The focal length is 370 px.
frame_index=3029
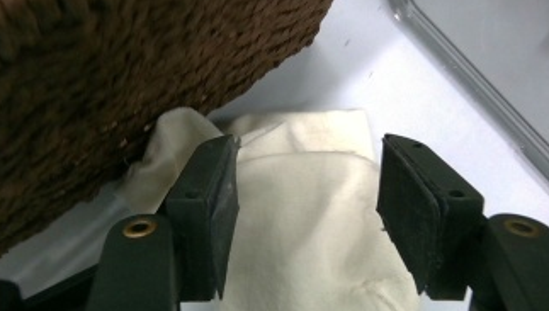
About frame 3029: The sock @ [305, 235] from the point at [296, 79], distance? 80 millimeters
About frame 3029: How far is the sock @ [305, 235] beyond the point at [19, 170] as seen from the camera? 64 millimeters
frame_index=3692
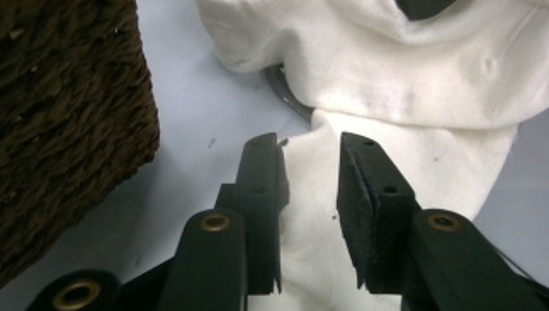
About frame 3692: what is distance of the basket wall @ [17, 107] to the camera 71 millimeters
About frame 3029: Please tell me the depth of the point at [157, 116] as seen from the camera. 140 millimeters
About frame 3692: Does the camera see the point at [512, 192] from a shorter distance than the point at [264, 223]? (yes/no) No
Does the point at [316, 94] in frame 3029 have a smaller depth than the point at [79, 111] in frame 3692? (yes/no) No
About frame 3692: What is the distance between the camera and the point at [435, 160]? 158 millimeters
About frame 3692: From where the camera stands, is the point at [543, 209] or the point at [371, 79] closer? The point at [371, 79]
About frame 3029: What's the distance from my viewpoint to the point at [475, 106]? 208 millimeters
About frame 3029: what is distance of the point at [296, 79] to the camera 190 millimeters
